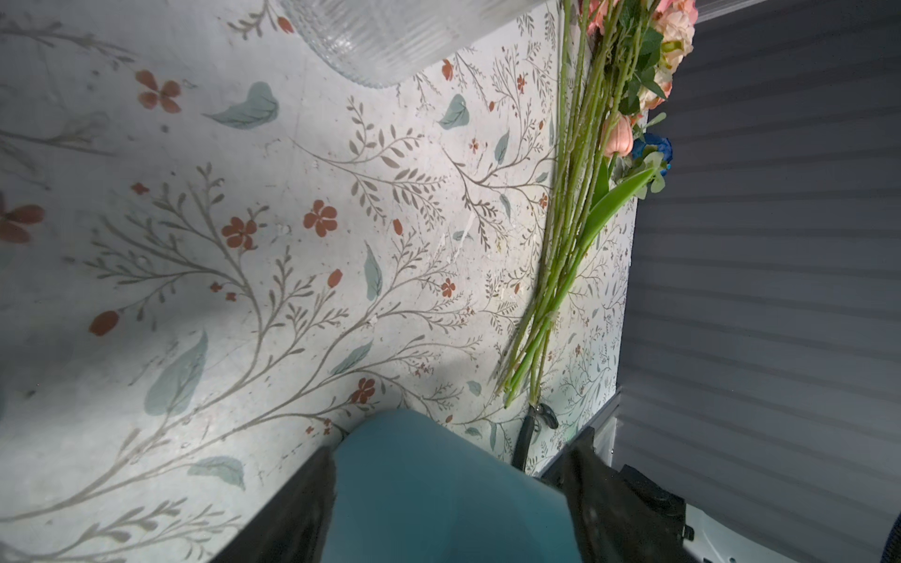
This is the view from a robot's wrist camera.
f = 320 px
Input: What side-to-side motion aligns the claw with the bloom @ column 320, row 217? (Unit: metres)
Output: 0.063 metres left, more or less.
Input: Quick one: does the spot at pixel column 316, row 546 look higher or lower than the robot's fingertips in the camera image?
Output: In the camera image, the spot at pixel column 316, row 546 appears lower than the robot's fingertips.
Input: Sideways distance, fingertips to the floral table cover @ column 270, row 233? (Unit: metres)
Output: Estimate: 0.079 metres left.
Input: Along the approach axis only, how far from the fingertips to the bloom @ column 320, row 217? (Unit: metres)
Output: Around 0.093 metres to go.
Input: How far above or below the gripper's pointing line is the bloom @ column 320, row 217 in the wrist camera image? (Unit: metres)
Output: 0.044 metres up relative to the gripper axis.
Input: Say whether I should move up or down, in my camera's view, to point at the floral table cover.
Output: Go up to aim at the floral table cover.
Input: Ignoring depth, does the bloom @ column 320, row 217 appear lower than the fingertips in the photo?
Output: No.
